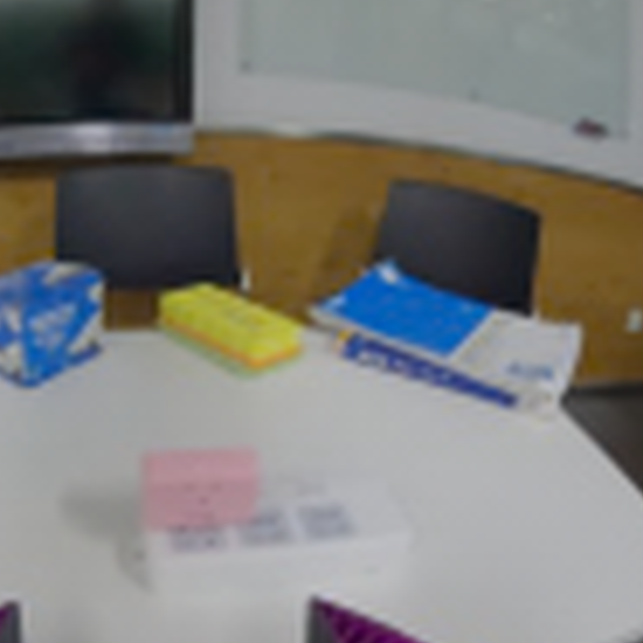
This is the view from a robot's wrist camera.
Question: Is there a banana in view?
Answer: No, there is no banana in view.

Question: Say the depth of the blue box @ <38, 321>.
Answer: 52.0 cm.

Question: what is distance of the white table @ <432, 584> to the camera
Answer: 38.3 cm.

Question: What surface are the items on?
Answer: A white table.

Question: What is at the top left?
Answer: A dark screen.

